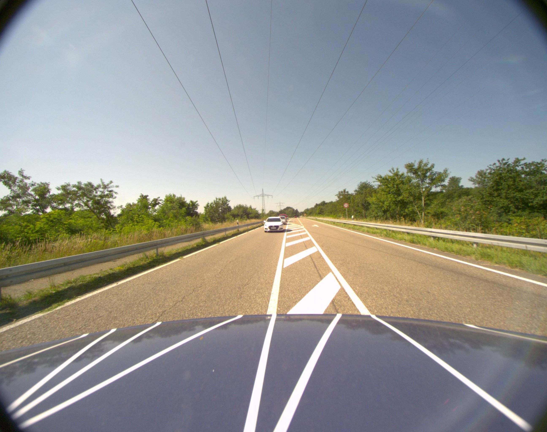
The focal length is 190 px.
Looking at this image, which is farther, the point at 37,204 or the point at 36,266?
the point at 37,204

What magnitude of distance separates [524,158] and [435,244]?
29547 mm

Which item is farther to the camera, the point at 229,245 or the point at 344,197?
the point at 344,197

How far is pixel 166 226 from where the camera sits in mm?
15898

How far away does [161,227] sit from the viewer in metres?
15.9

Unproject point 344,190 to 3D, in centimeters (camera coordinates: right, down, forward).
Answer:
(2011, -799, 5564)

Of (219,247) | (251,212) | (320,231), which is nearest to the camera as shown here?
(219,247)

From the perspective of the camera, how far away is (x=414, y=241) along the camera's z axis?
8996 mm

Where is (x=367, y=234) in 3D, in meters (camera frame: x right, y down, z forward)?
(6.87, 1.23, 14.17)

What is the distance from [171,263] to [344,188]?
179 ft

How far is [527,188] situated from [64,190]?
4640cm

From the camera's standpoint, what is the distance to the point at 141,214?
640 inches

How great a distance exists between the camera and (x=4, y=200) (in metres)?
13.7

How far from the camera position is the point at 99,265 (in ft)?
16.2

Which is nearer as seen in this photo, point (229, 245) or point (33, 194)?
point (229, 245)

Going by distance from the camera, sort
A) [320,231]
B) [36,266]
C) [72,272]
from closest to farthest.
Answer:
[72,272], [36,266], [320,231]

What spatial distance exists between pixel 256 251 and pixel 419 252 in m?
6.83

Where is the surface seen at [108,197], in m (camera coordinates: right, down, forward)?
(-15.50, -1.92, 17.94)

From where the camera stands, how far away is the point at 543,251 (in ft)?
15.1

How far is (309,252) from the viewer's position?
340 inches

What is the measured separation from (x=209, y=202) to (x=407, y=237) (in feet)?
147

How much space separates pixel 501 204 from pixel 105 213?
43.4 m

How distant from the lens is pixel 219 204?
1965 inches
